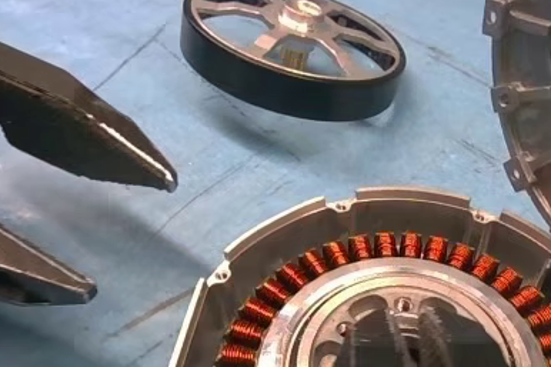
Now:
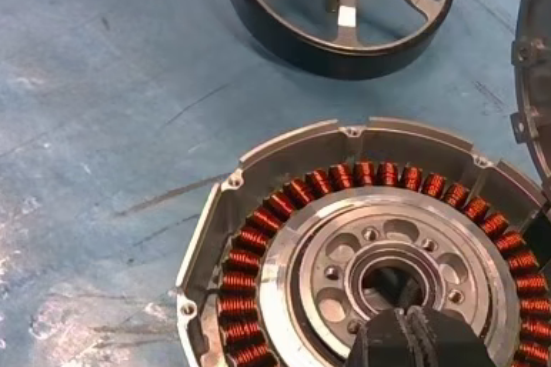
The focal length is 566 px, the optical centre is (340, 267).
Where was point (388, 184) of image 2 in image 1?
[386, 255]
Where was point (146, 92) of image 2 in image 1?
[130, 205]
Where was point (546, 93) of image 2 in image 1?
[535, 135]
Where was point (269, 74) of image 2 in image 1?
[252, 169]
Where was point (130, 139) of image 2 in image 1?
[117, 254]
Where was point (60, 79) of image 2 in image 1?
[44, 206]
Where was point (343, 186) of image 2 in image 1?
[338, 263]
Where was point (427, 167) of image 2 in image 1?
[426, 232]
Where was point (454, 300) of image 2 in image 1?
out of view
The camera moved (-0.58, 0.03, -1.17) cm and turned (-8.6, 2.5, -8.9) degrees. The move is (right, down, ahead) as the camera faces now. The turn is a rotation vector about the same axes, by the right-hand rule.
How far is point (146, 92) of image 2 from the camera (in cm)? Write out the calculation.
Match in image 1: (130, 205)
Lens distortion: small
With the camera's turn undone = (130, 205) rotated by (8.6, -2.5, 8.9) degrees = (114, 79)
Parallax in x = 114 - 146 = -32 px
Pixels from centre = 114 - 340 = -226 px
Depth = (focal length × move right - pixels from centre × move ahead) / parallax = (566 × (-0.58) - (-226) × (-1.17)) / (-32) = (-328.28 - 264.42) / (-32) = -592.7 / (-32) = 18.5 cm
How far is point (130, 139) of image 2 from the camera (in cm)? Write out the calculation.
Match in image 1: (117, 254)
Lens distortion: small
With the camera's turn undone = (117, 254) rotated by (8.6, -2.5, 8.9) degrees = (95, 129)
Parallax in x = 95 - 130 = -35 px
Pixels from centre = 95 - 340 = -245 px
Depth = (focal length × move right - pixels from centre × move ahead) / parallax = (566 × (-0.58) - (-245) × (-1.17)) / (-35) = (-328.28 - 286.65) / (-35) = -614.93 / (-35) = 17.6 cm
